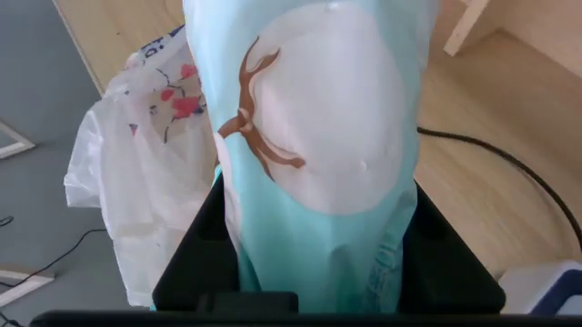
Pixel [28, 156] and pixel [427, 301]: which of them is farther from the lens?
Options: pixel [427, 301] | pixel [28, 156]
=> pixel [28, 156]
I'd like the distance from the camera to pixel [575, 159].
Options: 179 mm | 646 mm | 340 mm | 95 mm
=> 340 mm
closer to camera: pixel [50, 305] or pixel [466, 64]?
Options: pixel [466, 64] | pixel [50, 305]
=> pixel [466, 64]
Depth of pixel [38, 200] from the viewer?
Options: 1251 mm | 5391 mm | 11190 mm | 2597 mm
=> 1251 mm
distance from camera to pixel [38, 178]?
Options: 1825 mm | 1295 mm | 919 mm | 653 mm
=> 1295 mm
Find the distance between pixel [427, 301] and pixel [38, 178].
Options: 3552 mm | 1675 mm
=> 1675 mm
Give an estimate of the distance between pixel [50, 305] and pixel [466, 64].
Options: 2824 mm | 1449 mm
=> 1449 mm
